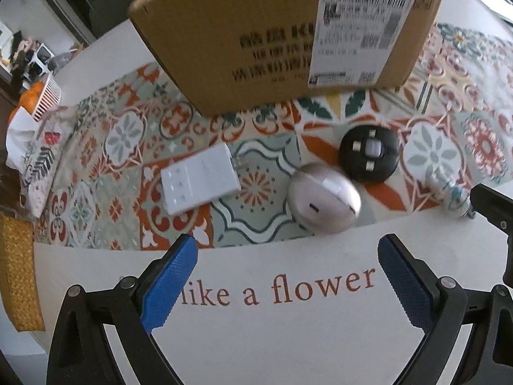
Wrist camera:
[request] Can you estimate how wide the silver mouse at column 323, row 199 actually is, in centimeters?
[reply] The silver mouse at column 323, row 199 has a width of 6.0 cm.
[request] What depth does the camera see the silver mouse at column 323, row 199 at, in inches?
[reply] The distance from the camera to the silver mouse at column 323, row 199 is 6.5 in.
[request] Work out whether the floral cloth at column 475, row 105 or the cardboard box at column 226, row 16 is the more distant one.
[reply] When the floral cloth at column 475, row 105 and the cardboard box at column 226, row 16 are compared by camera distance, the farther is the floral cloth.
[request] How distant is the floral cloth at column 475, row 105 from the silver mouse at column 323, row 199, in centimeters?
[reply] Measured in 3D, the distance from the silver mouse at column 323, row 199 to the floral cloth at column 475, row 105 is 25.1 cm.
